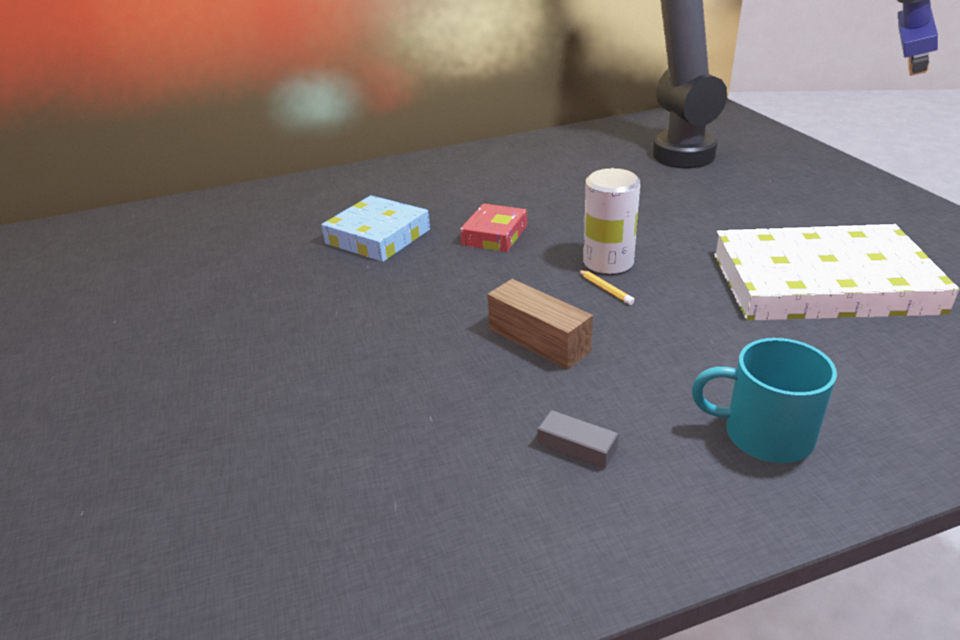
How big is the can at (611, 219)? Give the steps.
Actual size ≈ 13.2 cm
Edge pixels: (609, 274), (613, 169)
Apparent size = √((613 - 609)² + (274 - 169)²) = 105 px
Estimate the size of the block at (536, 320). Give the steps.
Actual size ≈ 12.8 cm
Edge pixels: (488, 296), (590, 347)
Apparent size = √((590 - 488)² + (347 - 296)²) = 114 px
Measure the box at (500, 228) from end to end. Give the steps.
Actual size ≈ 8.2 cm
Edge pixels: (465, 224), (522, 231)
Apparent size = √((522 - 465)² + (231 - 224)²) = 57 px
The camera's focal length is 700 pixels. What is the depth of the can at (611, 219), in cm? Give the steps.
Distance = focal length · actual size / apparent size = 700 · 13.2 / 105 = 88.0 cm
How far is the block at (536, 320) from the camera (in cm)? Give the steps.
Distance = focal length · actual size / apparent size = 700 · 12.8 / 114 = 78.6 cm
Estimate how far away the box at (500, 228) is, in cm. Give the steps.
Distance = focal length · actual size / apparent size = 700 · 8.2 / 57 = 100.7 cm
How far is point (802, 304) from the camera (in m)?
0.793
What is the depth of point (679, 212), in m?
1.039
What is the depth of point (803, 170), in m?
1.135
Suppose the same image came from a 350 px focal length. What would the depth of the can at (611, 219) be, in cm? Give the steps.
Distance = focal length · actual size / apparent size = 350 · 13.2 / 105 = 44.0 cm
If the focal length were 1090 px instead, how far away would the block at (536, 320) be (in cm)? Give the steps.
Distance = focal length · actual size / apparent size = 1090 · 12.8 / 114 = 122.4 cm
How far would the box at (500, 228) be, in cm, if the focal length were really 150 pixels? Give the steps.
Distance = focal length · actual size / apparent size = 150 · 8.2 / 57 = 21.6 cm
